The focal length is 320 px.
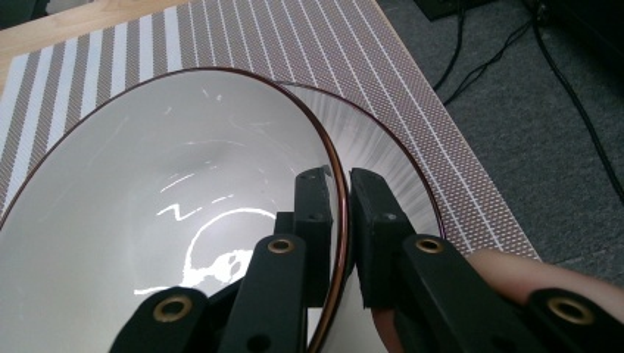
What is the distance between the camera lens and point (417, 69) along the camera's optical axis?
0.21 m

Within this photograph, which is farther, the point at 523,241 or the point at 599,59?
the point at 599,59

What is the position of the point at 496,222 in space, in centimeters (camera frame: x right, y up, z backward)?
(9.0, -2.2, -15.4)

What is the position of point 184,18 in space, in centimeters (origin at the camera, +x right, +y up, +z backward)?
(-10.7, 13.5, -26.9)

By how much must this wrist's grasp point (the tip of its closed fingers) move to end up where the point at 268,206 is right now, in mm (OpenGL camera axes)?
(-28, -5, -31)

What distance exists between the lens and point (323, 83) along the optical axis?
0.21 metres

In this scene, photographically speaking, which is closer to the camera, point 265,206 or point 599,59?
point 265,206

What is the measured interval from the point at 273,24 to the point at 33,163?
198 millimetres

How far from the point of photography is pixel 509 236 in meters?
0.15

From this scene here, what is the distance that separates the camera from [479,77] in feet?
3.38

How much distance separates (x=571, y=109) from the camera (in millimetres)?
931

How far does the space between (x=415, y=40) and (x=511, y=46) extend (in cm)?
31.3

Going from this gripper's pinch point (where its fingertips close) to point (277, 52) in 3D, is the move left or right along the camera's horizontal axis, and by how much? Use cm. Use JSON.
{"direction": "left", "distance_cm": 3.3}

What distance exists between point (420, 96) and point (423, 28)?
1.15 meters

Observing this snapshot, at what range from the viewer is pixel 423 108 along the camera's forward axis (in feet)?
0.63

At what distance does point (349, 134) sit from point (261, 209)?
0.193 ft

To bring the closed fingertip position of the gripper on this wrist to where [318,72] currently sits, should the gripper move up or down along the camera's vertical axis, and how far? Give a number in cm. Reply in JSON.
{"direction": "up", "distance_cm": 8.0}

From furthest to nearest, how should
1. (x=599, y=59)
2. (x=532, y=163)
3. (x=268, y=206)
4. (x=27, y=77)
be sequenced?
(x=599, y=59), (x=532, y=163), (x=27, y=77), (x=268, y=206)

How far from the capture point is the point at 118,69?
250 millimetres

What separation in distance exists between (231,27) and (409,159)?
193 mm

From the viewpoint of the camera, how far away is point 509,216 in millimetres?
154

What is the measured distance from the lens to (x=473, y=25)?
3.750ft

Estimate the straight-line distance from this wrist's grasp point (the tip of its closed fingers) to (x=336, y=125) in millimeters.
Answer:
65

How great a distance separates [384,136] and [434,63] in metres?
1.08

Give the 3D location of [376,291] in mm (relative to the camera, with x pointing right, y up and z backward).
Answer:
(16, -27, -75)

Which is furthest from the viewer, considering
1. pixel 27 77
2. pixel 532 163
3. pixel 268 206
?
pixel 532 163
